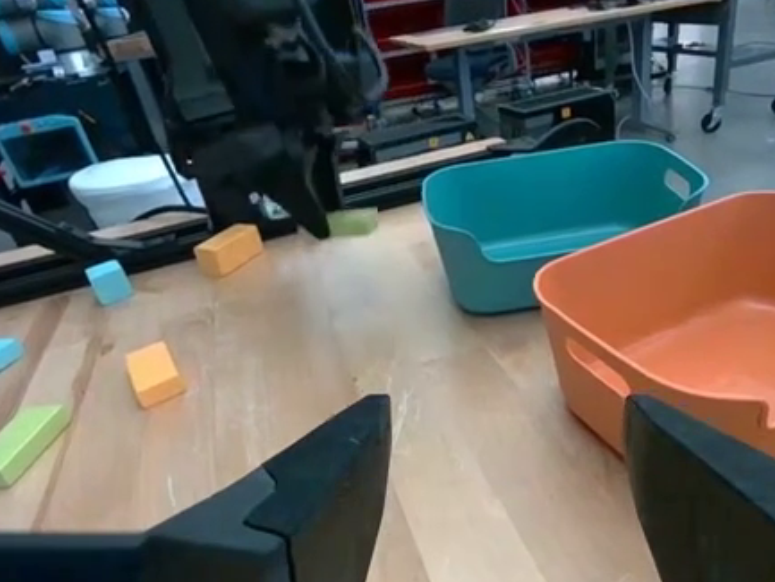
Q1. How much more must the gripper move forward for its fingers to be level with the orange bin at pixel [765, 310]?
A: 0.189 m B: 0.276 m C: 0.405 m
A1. B

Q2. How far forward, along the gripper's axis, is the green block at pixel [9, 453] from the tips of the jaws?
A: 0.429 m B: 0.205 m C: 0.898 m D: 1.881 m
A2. B

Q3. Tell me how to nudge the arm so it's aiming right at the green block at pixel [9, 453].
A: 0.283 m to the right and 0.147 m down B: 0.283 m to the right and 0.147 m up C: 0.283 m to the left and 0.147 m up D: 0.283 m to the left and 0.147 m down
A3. D

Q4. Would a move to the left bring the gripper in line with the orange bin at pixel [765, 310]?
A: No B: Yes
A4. A

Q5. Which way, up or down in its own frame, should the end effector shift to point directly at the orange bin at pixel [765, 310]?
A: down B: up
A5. A

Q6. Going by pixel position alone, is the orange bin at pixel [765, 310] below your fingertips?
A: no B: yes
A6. A

